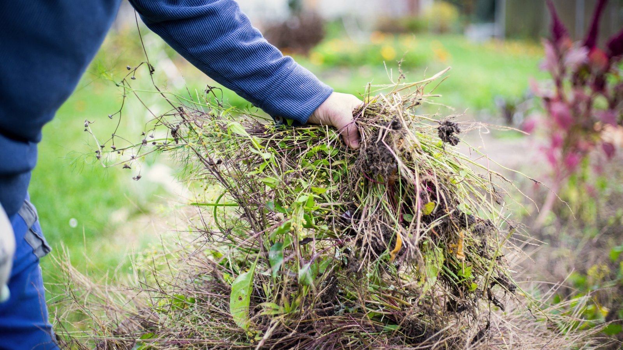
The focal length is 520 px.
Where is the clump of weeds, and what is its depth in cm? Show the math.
Position in the image: (319, 238)
Edges: (61, 264), (517, 234)
Span in pixels = √((517 − 61)² + (264 − 234)²) = 457 px
True span ≈ 67.0 cm
Distance = focal length × true span ÷ span in pixels = 520 × 67.0 ÷ 457 = 76.2 cm
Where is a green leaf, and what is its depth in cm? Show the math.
Position in the image: (241, 298)
Edges: (238, 326), (255, 260)
Span in pixels = √((255 − 238)² + (326 − 260)²) = 68 px
True span ≈ 9.1 cm
Distance = focal length × true span ÷ span in pixels = 520 × 9.1 ÷ 68 = 69.6 cm
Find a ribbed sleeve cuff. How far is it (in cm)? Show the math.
Position in the image: (296, 96)
Edges: (266, 112), (321, 81)
Span in pixels = √((321 − 266)² + (112 − 81)²) = 63 px
True span ≈ 9.3 cm
Distance = focal length × true span ÷ span in pixels = 520 × 9.3 ÷ 63 = 76.8 cm
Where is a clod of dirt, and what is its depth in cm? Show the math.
Position in the image: (382, 153)
Edges: (375, 180), (392, 119)
Span in pixels = √((392 − 375)² + (180 − 119)²) = 63 px
True span ≈ 8.6 cm
Distance = focal length × true span ÷ span in pixels = 520 × 8.6 ÷ 63 = 71.0 cm
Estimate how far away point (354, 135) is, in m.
0.762
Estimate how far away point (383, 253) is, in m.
0.693
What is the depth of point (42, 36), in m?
0.605
